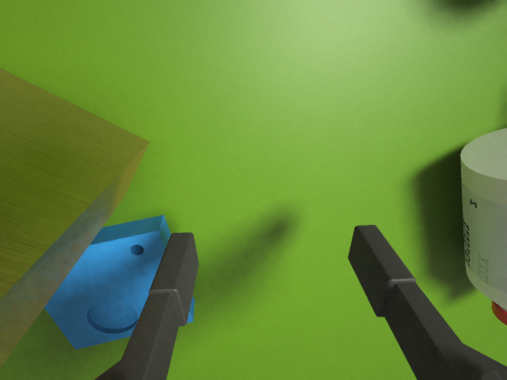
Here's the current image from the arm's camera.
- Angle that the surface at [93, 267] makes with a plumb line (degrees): 90
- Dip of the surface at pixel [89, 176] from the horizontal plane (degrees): 90
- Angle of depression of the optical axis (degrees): 64
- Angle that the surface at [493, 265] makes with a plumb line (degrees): 12
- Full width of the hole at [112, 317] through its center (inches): 1.1
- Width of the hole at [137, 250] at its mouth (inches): 0.3
